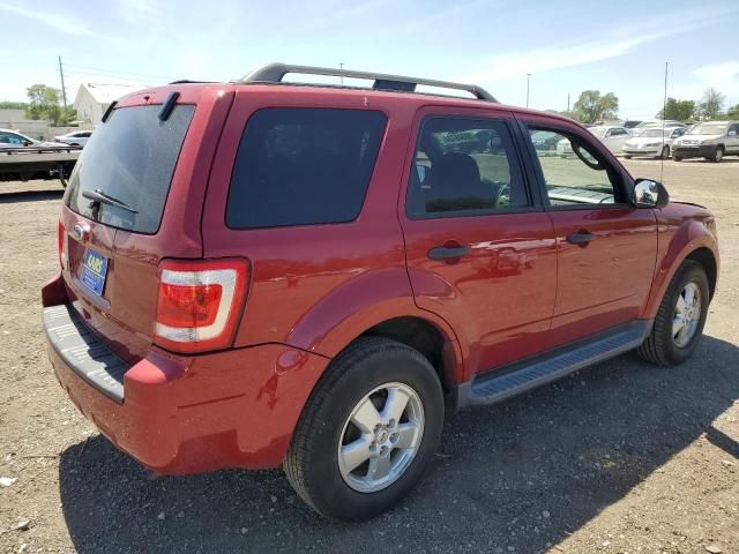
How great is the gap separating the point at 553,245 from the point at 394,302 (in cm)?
120

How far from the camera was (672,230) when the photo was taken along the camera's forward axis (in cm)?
400

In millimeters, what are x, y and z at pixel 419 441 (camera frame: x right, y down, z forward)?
(240, 787, 2717)

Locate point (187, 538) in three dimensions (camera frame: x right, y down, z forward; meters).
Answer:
(-0.79, 1.14, 2.48)

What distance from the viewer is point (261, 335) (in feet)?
6.91

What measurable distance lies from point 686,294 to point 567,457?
199 cm

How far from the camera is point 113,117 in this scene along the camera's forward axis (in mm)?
2781

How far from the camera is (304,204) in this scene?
7.40ft

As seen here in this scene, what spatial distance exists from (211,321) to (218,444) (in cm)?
49

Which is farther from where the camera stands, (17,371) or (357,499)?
(17,371)

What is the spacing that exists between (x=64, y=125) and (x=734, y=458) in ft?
292

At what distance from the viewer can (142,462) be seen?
212cm

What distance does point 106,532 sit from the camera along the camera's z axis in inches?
98.4

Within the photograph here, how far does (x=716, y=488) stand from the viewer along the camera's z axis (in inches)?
114

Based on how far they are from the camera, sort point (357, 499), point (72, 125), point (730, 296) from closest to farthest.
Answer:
point (357, 499) < point (730, 296) < point (72, 125)

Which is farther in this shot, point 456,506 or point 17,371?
point 17,371

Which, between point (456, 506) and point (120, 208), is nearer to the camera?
point (120, 208)

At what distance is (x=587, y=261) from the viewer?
3.39 m

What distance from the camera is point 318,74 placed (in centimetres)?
264

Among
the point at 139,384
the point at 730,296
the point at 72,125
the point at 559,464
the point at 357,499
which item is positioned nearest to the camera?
the point at 139,384

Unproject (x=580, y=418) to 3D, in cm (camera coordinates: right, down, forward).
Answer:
(133, 90, 360)

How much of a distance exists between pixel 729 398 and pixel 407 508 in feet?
8.43

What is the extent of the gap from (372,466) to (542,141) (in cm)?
208
